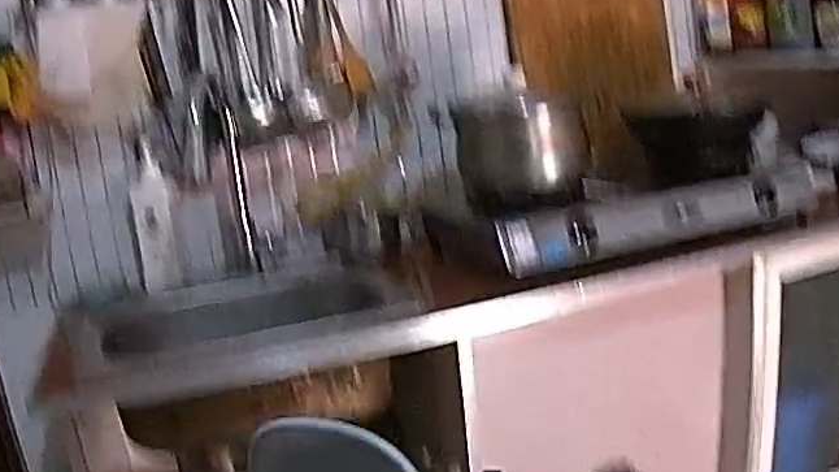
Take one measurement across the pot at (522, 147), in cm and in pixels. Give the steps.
Real size ≈ 23.2 cm
Edge pixels: (457, 155), (587, 139)
Apparent size = sqrt((587 - 457)^2 + (155 - 139)^2) = 131 px
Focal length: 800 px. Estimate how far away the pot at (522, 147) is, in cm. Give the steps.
Depth = focal length * real size / apparent size = 800 * 23.2 / 131 = 141.7 cm
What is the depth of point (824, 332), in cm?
139.4
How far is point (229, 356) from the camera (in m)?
1.09
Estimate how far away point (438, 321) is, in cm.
114.3
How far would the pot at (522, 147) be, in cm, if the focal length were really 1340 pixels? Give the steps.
Depth = focal length * real size / apparent size = 1340 * 23.2 / 131 = 237.3 cm
